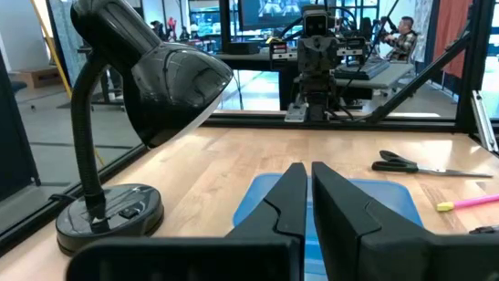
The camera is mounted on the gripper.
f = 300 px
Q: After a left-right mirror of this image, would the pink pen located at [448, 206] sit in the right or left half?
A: left
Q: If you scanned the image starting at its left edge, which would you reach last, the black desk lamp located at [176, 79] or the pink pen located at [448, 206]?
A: the pink pen
